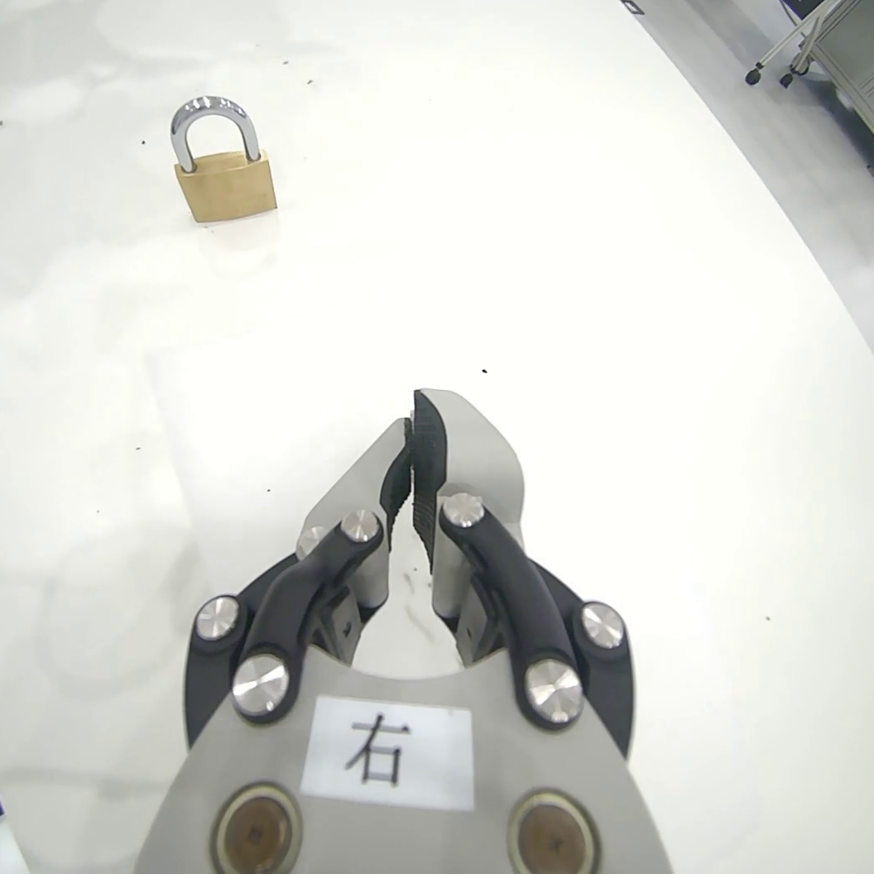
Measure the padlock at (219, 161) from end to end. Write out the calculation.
Real size ≈ 5.9 cm
Edge pixels: (204, 97), (234, 218)
Size in pixels = √((234 - 204)² + (218 - 97)²) = 125 px
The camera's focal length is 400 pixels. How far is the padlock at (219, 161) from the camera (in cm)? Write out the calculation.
Depth = focal length · real size / size in pixels = 400 · 5.9 / 125 = 18.9 cm
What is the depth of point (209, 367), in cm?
19.2
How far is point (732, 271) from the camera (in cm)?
27.6
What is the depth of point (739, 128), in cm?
169.2
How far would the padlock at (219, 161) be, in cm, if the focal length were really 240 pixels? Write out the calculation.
Depth = focal length · real size / size in pixels = 240 · 5.9 / 125 = 11.3 cm
